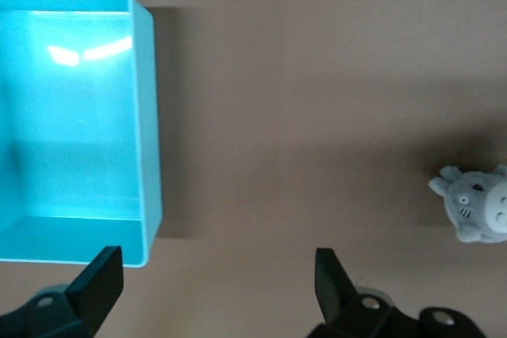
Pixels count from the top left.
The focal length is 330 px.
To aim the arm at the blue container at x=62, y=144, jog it 247 mm left and 31 mm up.
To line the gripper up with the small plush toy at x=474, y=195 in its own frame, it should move 308 mm right and 27 mm down.
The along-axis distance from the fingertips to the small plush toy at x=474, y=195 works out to 247 mm.
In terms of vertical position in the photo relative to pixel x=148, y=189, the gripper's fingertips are further down.
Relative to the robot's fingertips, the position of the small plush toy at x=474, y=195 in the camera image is higher.
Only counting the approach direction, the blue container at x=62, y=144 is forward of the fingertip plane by 313 mm.
